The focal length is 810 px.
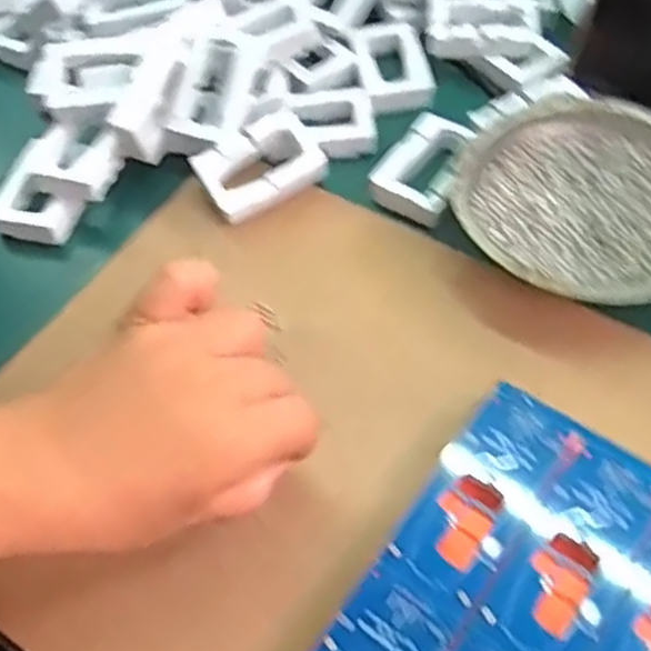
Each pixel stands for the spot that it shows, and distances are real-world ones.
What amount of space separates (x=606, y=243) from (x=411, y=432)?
0.14 m

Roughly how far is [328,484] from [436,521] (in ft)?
0.15

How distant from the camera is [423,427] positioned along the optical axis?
36.7cm

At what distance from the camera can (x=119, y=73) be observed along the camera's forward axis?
0.43 metres

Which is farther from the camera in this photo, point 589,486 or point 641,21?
point 641,21

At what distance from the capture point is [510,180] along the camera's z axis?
42.0 cm

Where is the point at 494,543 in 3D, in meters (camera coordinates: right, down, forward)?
(0.065, 0.084, 0.319)

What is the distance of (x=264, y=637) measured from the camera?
323mm

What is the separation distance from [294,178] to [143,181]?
0.324 feet

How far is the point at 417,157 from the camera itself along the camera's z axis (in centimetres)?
44.5

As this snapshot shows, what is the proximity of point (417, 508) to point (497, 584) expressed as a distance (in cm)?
4.1

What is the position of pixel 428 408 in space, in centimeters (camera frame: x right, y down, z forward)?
(4.7, 3.8, 37.3)

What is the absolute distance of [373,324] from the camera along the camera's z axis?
0.40 meters

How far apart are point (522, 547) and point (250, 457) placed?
11.2cm

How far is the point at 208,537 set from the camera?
34.1cm

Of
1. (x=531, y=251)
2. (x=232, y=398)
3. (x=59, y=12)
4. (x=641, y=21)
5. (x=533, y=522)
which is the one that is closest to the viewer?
(x=232, y=398)

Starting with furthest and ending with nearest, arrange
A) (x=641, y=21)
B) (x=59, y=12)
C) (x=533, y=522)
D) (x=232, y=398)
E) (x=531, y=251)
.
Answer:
(x=59, y=12) → (x=641, y=21) → (x=531, y=251) → (x=533, y=522) → (x=232, y=398)

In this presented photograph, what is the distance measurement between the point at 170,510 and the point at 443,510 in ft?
0.36

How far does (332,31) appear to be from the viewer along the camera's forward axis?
19.43 inches

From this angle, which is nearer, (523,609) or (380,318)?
(523,609)

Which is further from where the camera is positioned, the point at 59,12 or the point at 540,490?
the point at 59,12

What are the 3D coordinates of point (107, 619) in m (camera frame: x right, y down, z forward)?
(-0.087, 0.117, 0.328)

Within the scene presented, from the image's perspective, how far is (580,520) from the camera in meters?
0.32
